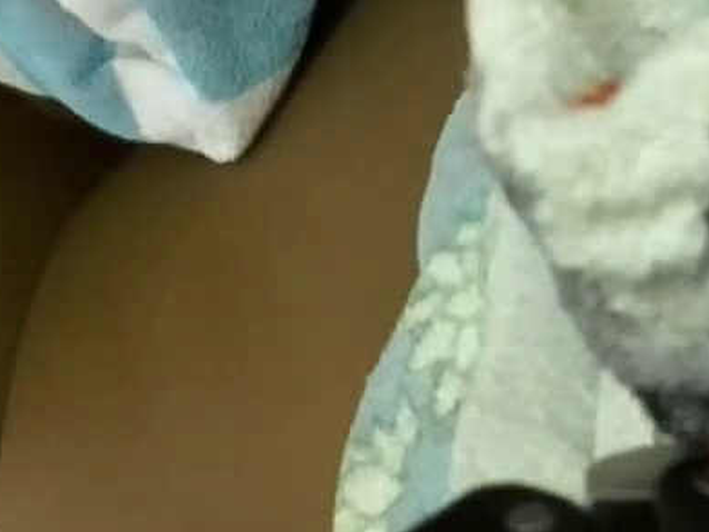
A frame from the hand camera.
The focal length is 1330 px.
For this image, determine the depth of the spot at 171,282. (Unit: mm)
about 758 mm
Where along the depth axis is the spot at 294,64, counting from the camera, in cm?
about 67.9 cm
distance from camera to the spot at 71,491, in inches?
about 31.3 in
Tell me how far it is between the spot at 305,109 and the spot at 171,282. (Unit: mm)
about 136 mm
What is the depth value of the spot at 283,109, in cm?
about 70.8 cm
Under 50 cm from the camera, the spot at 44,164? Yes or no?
no
